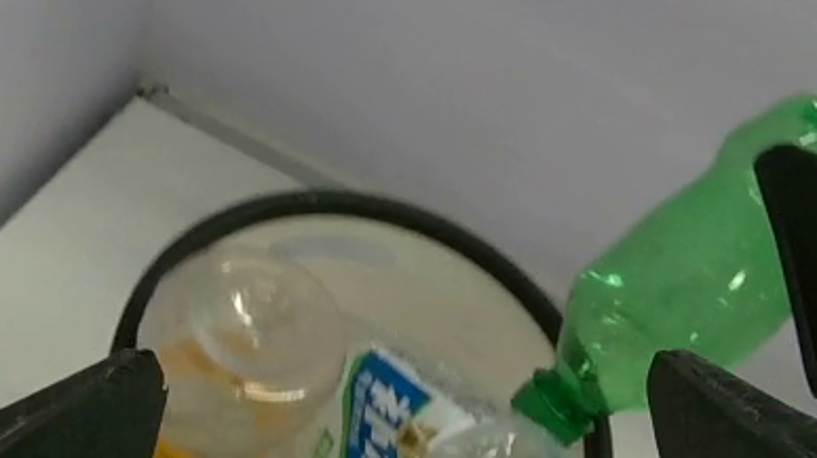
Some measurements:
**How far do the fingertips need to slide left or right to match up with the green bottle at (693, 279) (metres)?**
0.09 metres right

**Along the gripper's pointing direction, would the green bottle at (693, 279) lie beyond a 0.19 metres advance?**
No

